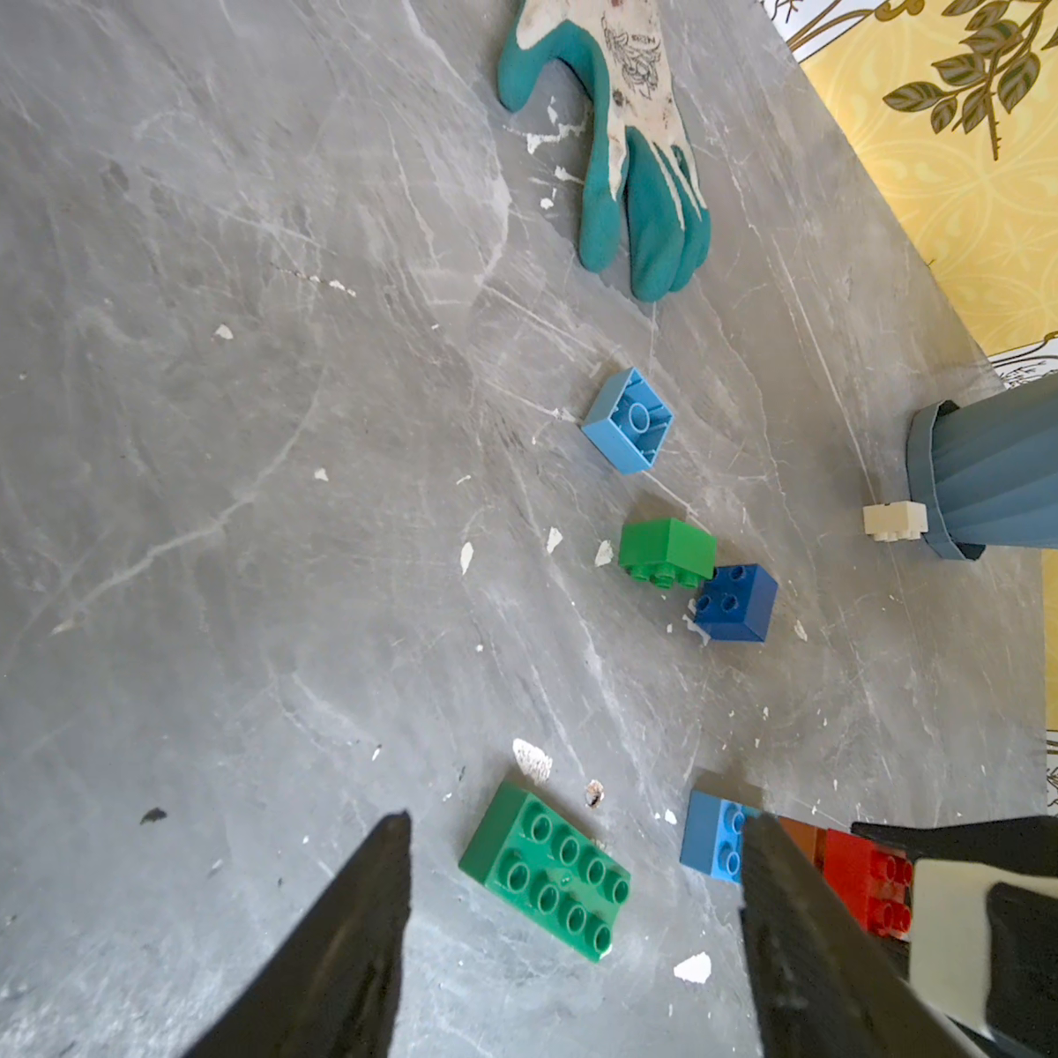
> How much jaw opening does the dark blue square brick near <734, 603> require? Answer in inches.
~1.4 inches.
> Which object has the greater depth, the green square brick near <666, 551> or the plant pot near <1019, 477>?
The plant pot.
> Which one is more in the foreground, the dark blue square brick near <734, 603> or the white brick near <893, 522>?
The dark blue square brick.
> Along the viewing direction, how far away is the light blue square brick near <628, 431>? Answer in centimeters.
~26.7 centimeters.
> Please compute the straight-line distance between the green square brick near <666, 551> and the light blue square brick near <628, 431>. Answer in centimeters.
~5.3 centimeters.
